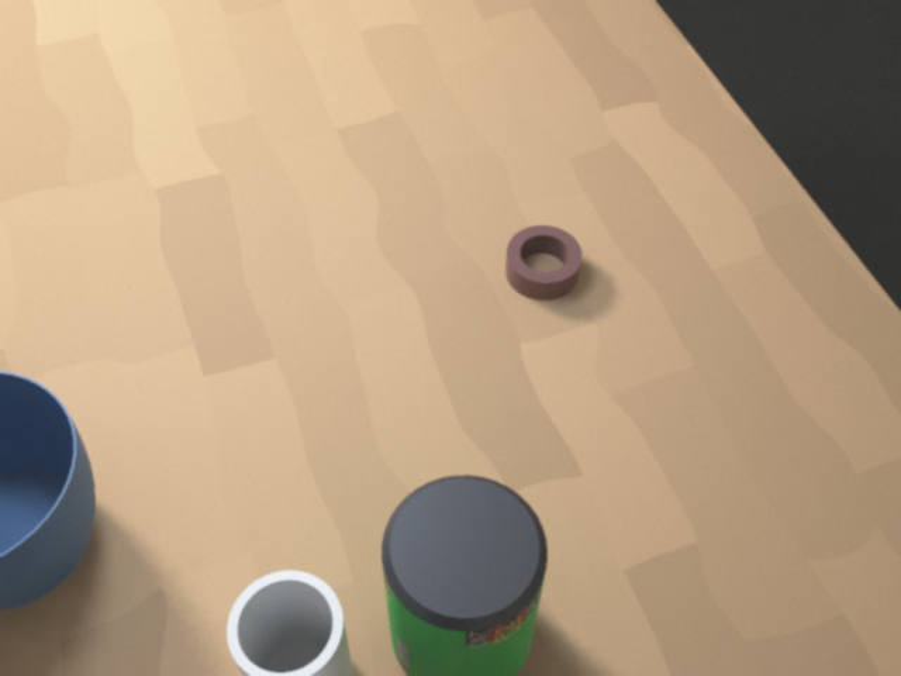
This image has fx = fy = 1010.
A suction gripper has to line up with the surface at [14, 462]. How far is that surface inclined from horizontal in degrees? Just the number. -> 66
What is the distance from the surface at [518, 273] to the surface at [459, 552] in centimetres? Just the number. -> 25.3
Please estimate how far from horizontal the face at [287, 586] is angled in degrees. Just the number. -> 89
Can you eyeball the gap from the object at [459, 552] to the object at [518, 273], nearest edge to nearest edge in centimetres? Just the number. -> 19.1
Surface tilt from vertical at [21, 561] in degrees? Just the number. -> 2
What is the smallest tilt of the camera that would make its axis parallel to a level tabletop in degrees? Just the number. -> 54
